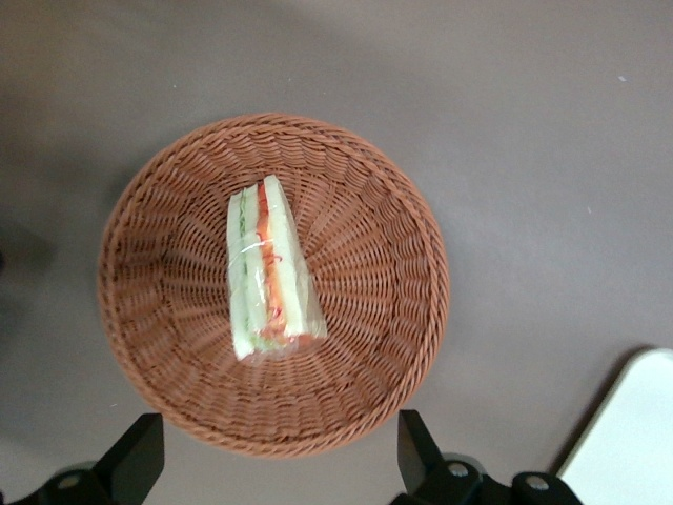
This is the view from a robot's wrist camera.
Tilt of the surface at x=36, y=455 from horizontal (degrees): 0
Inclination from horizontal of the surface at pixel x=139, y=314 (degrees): 59
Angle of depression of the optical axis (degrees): 82
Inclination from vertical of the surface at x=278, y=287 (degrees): 52
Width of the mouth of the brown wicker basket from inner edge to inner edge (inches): 11
